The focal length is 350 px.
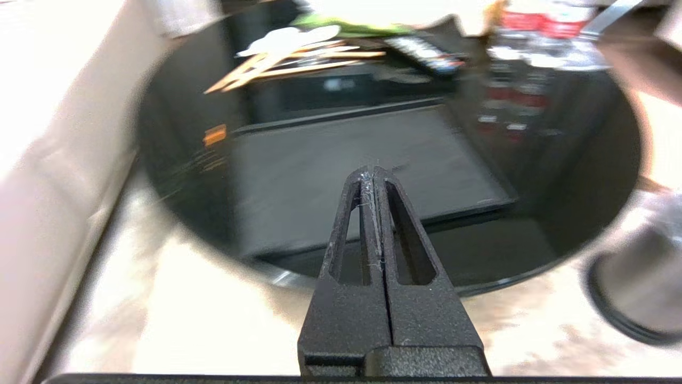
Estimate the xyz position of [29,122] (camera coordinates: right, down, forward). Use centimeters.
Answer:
(-60.4, -14.4, 64.3)

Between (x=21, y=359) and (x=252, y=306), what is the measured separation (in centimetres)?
41.6

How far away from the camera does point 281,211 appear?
0.46 meters

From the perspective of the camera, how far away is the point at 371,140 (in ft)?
1.79

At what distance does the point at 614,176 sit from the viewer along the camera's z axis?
1.648 feet

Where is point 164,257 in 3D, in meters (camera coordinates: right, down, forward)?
(-0.476, 0.157, 0.903)

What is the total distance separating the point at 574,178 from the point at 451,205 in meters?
0.20

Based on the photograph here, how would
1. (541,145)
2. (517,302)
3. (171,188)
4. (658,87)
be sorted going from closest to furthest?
1. (171,188)
2. (541,145)
3. (517,302)
4. (658,87)

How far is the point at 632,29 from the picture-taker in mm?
1670

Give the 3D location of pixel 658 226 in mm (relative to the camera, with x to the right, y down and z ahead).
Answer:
(579, 54, 633)

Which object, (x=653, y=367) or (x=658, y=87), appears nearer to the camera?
(x=653, y=367)

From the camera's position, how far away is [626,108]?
0.60 meters

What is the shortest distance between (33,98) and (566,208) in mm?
984

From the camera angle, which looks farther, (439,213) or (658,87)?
(658,87)

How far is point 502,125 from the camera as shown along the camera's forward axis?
57.9 cm

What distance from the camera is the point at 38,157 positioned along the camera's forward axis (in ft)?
2.12

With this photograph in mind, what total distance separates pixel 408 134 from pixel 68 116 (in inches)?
28.63

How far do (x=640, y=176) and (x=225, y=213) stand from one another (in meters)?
0.59

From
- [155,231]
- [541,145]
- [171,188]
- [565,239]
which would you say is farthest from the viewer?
[155,231]

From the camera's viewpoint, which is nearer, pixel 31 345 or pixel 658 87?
pixel 31 345

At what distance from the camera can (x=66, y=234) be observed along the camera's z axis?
71.4 cm

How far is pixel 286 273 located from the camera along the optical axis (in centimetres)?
39.6

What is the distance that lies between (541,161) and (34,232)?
892 mm
